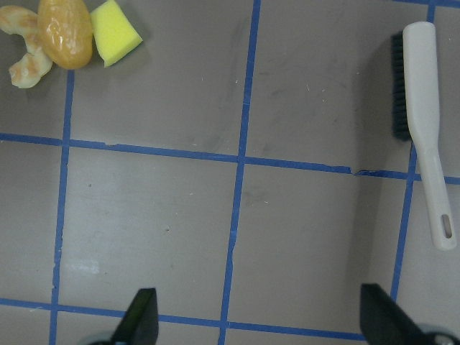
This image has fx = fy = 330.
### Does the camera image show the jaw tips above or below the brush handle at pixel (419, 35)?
below

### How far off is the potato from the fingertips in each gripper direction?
0.215 m left, 0.218 m up and 0.263 m forward

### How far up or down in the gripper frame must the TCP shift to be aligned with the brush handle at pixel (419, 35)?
0.198 m up

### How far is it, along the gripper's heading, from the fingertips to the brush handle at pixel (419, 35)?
0.264 m

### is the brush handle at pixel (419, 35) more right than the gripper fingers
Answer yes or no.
yes

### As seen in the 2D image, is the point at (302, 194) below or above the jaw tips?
above

